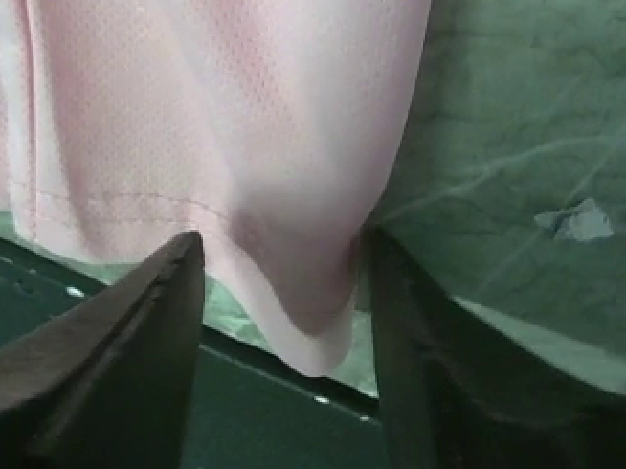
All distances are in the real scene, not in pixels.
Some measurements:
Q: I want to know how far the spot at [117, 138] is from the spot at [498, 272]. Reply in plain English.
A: Close to 8.0 centimetres.
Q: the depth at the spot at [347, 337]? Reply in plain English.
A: Maybe 16.7 centimetres.
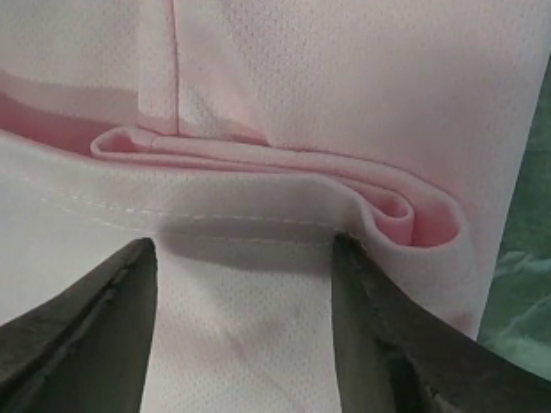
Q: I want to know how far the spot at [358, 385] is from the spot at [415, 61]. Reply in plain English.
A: Close to 5.7 centimetres.
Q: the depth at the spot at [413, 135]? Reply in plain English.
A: Maybe 12.9 centimetres.
